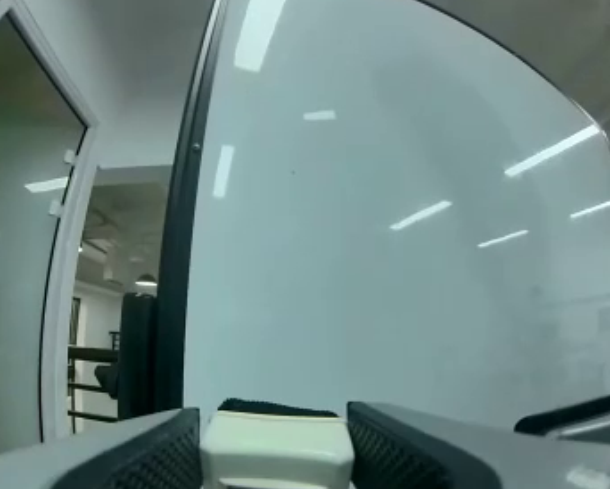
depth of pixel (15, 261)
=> 855 mm
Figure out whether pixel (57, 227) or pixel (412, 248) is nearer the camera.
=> pixel (412, 248)
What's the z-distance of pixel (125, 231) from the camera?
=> 3179 mm
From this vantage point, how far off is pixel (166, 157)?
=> 1595 mm
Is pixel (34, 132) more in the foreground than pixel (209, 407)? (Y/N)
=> N
